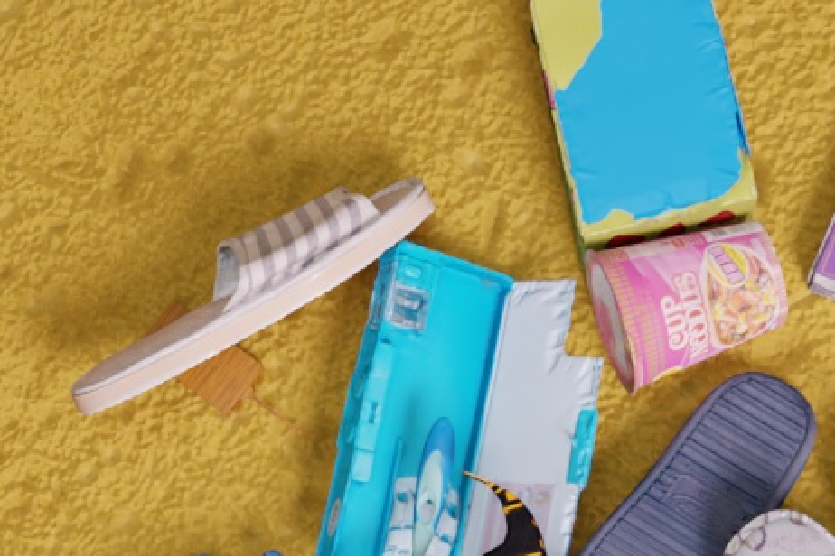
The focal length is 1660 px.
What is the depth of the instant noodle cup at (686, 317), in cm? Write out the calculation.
Edge pixels: (597, 324), (782, 272)
True span parallel to the image plane ≈ 12.3 cm
Span in the image = √((782 − 597)² + (324 − 272)²) = 192 px
Depth = focal length × true span ÷ span in the image = 1660 × 12.3 ÷ 192 = 106.3 cm
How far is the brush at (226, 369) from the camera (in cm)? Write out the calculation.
Edge pixels: (156, 321), (279, 415)
True span parallel to the image plane ≈ 10.6 cm
Span in the image = √((279 − 156)² + (415 − 321)²) = 155 px
Depth = focal length × true span ÷ span in the image = 1660 × 10.6 ÷ 155 = 113.5 cm
